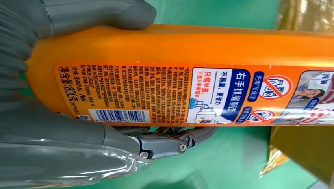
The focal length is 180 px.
Is the orange bottle at column 189, row 52 nearer than 0.2 metres to the camera or not? Yes.
Tell me the distance from the viewpoint to the surface at column 193, row 50. (Unit: m) 0.090
the depth at the surface at column 182, row 59? (Unit: m) 0.091
Not the pixel distance, the real one: how far is the surface at column 182, row 59 from the orange bottle at column 189, row 52? (Unit: m) 0.006
